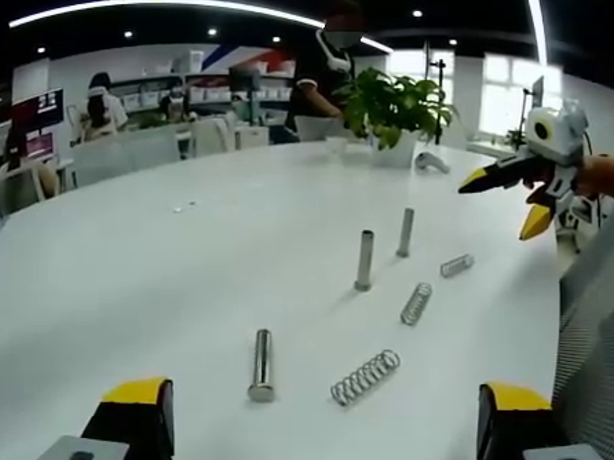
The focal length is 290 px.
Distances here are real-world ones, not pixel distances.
- point column 516, row 161 distance from point column 461, row 95: 5.28 m
- point column 518, row 70 → point column 348, row 225 length: 5.46 m
- d(point column 549, row 277, point column 136, row 68): 5.46 m
- point column 549, row 277 distance from lens: 0.28 m
- point column 518, row 70 camera depth: 3.52 m
- estimated depth of point column 136, row 68: 3.72 m
- depth to point column 486, row 110: 4.09 m
